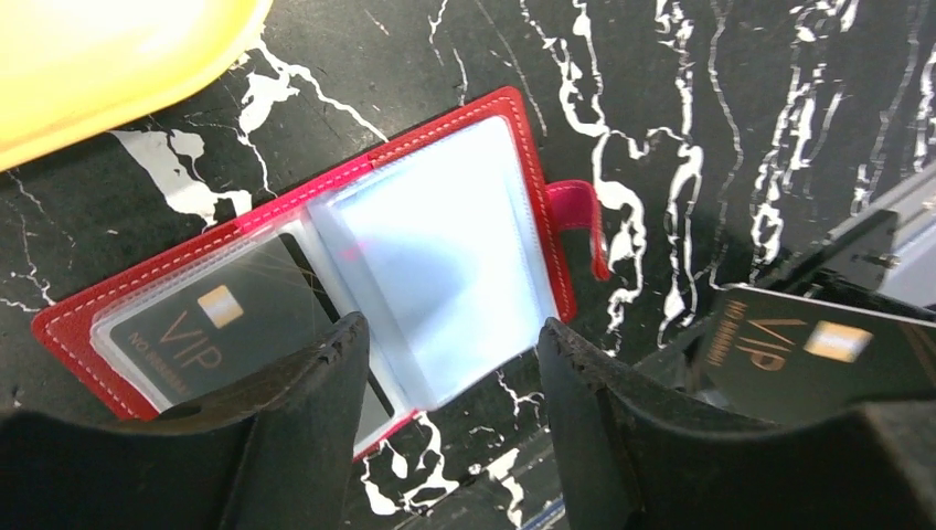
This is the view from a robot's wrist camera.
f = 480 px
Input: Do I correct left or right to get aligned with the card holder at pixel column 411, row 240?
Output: Left
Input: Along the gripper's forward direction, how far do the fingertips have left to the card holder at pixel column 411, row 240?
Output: Roughly 1.1 inches
